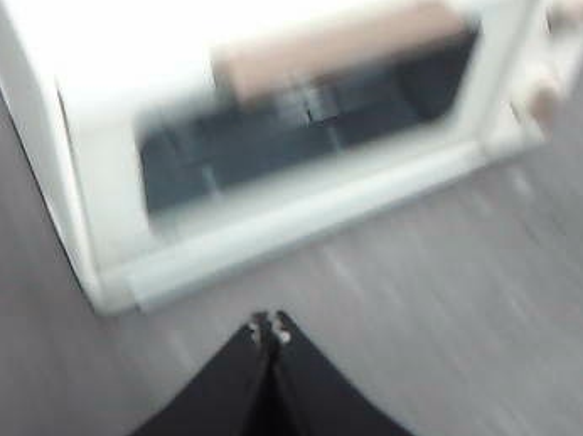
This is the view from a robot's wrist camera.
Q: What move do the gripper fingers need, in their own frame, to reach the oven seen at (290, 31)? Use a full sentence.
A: Using the gripper's own axes, the move from the fingertips to the oven seen at (290, 31) is 1.0 cm right, 0.9 cm up and 27.7 cm forward.
